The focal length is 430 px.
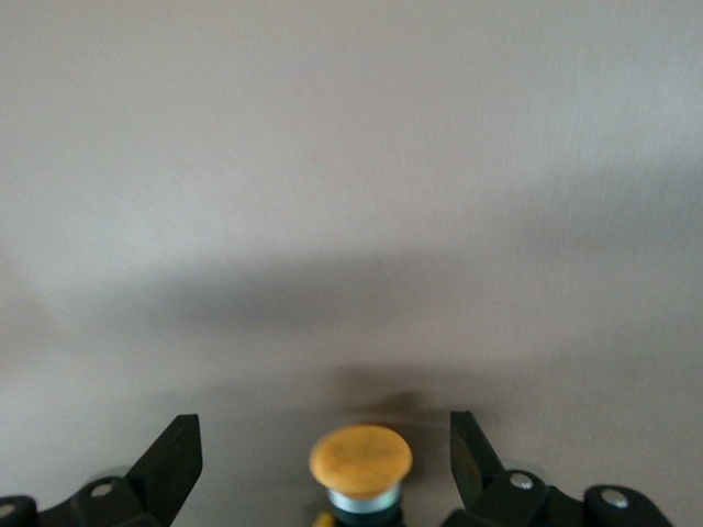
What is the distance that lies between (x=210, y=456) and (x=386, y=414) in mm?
91

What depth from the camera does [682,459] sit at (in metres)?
0.161

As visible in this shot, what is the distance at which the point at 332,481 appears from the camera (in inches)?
6.48

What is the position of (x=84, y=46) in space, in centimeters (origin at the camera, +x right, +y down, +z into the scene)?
(-12.4, -10.1, 19.3)

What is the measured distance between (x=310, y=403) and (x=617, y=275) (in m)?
0.137

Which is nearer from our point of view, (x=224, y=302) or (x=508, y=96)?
(x=508, y=96)

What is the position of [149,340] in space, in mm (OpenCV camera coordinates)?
(-100, 37, 207)

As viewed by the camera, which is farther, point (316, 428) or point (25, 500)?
point (316, 428)

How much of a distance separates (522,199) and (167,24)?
0.170 meters

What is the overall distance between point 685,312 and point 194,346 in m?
0.205

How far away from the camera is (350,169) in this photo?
176 millimetres

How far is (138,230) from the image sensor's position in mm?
201

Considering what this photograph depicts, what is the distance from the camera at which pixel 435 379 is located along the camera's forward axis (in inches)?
7.03

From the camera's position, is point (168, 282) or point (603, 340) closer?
point (603, 340)

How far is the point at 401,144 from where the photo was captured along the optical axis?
0.559 feet

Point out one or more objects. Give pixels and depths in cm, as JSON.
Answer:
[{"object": "button", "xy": [360, 461], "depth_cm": 16.8}]

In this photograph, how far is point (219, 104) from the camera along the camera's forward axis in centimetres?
18.5

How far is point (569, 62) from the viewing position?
0.154 m
